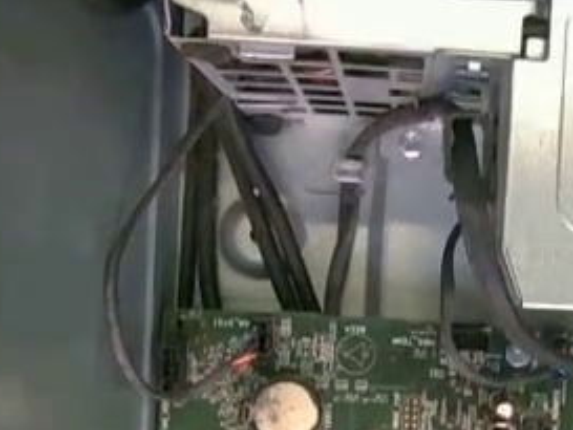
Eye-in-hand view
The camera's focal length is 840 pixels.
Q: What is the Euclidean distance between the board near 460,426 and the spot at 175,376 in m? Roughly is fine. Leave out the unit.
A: 0.09
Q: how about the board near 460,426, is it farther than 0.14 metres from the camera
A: Yes.
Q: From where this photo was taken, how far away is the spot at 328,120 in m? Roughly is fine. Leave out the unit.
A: 0.28
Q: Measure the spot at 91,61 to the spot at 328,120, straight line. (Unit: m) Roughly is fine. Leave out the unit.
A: 0.09
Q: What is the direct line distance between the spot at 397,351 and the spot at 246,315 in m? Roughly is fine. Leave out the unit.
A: 0.05
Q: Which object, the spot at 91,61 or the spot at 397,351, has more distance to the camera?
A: spot at 397,351
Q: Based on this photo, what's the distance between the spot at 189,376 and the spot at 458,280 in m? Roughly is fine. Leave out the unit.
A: 0.09
